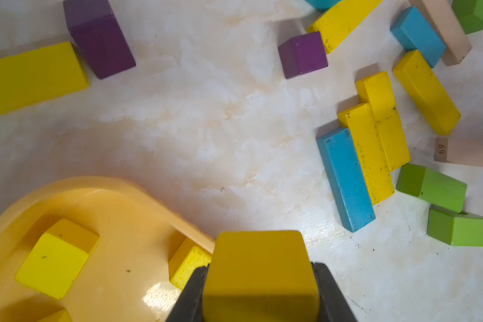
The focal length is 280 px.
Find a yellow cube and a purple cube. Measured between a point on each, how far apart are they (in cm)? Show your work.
Yellow cube: at (51, 266), depth ≈ 17.1 cm
Purple cube: at (93, 26), depth ≈ 18.2 cm
Gap across the image ≈ 14.3 cm
Depth gap = 18.2 - 17.1 = 1.1 cm
Straight-line distance = √(gap across the image² + depth gap²) = √(14.3² + 1.1²) = 14.3 cm
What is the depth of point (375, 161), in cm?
27.4
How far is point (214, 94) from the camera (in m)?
0.237
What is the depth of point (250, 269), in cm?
7.9
